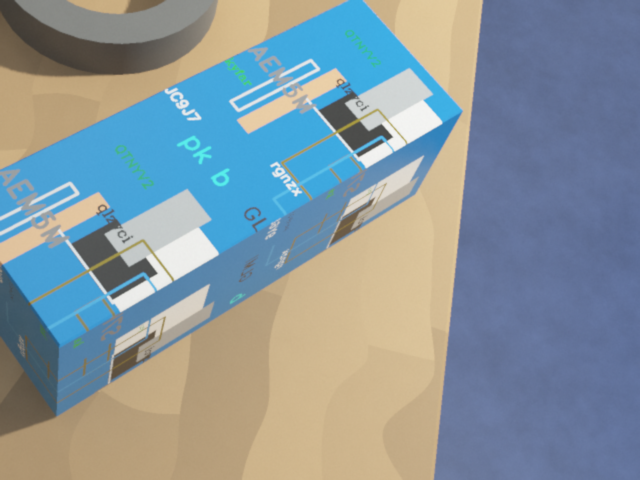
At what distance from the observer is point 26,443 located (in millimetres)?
432

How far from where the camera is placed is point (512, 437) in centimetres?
152.3

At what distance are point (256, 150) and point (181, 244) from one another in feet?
0.18

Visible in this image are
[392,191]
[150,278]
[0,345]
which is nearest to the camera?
[150,278]

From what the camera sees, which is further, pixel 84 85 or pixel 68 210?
pixel 84 85

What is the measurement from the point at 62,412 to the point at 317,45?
0.19 m

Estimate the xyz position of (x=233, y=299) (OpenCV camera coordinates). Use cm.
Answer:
(-3.7, 2.6, 47.0)

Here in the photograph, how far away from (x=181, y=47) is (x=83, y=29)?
50mm

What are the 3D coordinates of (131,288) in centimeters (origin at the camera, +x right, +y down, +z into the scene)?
(-6.8, 1.8, 39.5)

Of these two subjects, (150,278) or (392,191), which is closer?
(150,278)

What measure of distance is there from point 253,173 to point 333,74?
0.209ft

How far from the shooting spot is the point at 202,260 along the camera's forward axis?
0.41 meters

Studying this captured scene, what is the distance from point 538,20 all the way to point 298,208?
159.4cm

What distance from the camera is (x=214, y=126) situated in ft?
1.43

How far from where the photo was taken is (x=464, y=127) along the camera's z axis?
21.99 inches

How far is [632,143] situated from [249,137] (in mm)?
1510

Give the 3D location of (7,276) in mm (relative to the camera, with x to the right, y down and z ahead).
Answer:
(-111, 13, 388)

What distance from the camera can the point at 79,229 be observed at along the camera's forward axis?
401 millimetres

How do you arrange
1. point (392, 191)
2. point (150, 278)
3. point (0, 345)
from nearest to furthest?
point (150, 278)
point (0, 345)
point (392, 191)

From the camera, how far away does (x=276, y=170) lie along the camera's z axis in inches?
17.06

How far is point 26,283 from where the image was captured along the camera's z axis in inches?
15.22

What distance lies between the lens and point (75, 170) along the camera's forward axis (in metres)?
0.41

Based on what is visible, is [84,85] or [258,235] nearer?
[258,235]
